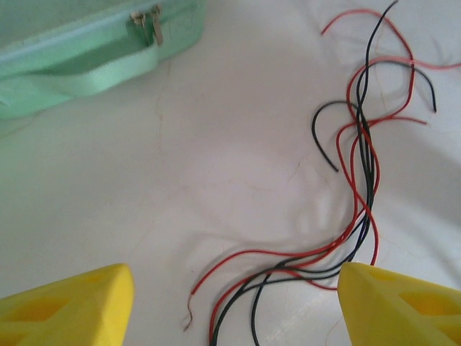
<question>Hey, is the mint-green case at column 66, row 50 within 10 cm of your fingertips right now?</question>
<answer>No.</answer>
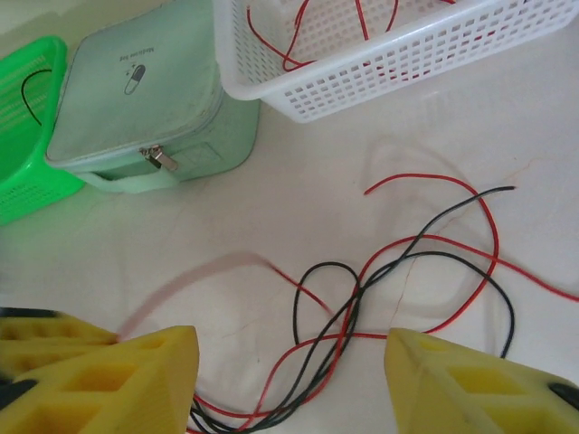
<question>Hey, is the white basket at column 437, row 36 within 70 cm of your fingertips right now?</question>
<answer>Yes.</answer>
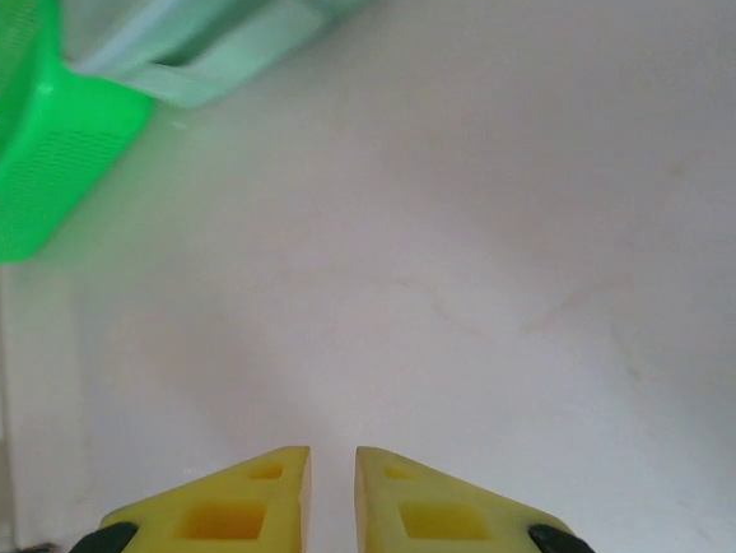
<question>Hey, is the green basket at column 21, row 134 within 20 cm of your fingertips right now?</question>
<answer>No.</answer>
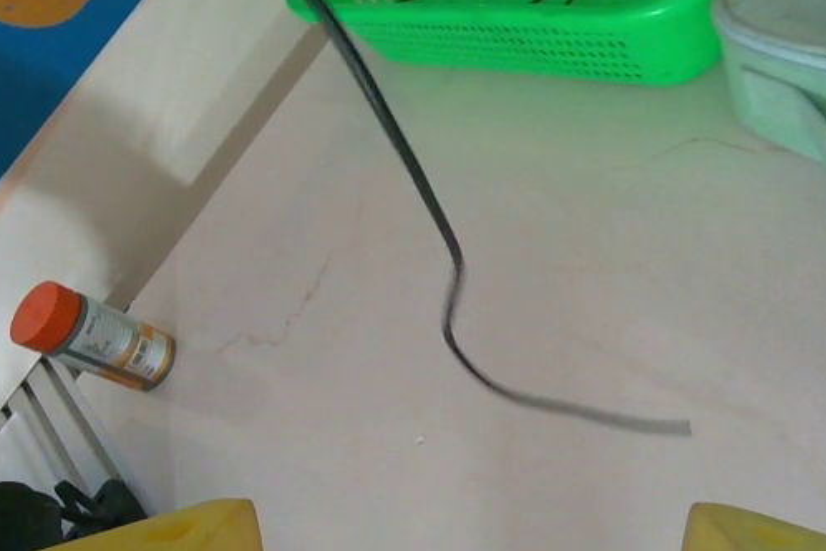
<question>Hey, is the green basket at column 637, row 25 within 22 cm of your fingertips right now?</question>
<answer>No.</answer>
